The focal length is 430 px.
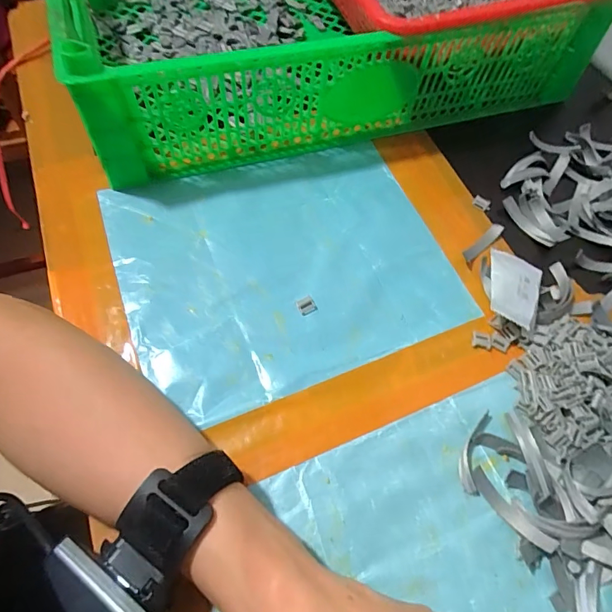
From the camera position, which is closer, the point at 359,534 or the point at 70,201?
the point at 359,534

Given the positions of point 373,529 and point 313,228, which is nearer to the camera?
point 373,529

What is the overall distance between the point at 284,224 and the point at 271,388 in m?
0.14

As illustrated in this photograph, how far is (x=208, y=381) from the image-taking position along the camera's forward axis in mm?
286

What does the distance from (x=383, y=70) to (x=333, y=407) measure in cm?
27.4

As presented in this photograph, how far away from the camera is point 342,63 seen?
331 millimetres

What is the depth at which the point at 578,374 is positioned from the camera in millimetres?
288

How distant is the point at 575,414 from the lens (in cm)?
27.8

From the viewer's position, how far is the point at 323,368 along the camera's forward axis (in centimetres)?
29.3

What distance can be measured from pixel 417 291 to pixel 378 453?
0.13 m

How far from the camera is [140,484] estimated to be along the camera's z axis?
0.20m

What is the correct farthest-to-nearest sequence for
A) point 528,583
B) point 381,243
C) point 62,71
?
1. point 381,243
2. point 62,71
3. point 528,583

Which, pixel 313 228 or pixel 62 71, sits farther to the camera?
pixel 313 228

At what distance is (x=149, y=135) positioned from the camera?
0.34m

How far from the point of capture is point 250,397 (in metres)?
0.28

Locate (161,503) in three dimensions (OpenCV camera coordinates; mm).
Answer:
(-66, 89, 196)

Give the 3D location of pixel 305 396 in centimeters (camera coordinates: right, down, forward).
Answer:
(-0.1, 5.9, 28.3)

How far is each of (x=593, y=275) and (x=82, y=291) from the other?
1.291 feet

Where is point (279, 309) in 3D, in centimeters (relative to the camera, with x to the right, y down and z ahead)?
(-1.9, 0.3, 31.3)

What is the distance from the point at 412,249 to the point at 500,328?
9.0 cm

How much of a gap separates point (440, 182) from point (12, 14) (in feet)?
1.66

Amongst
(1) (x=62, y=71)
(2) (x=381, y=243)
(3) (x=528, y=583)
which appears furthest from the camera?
(2) (x=381, y=243)

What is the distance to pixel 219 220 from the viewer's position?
0.35 meters
